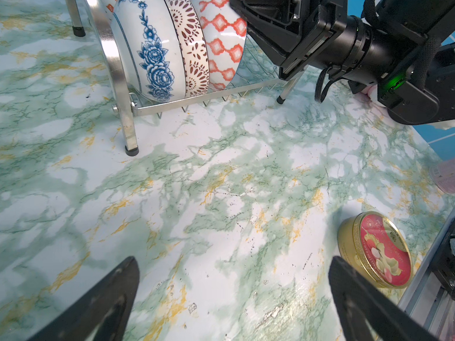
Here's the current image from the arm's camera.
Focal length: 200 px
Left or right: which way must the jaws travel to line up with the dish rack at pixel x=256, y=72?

Right

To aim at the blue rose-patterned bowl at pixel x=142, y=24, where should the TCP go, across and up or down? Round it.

3 inches to the left; 4 inches up

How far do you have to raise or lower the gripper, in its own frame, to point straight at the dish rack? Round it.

2 inches up

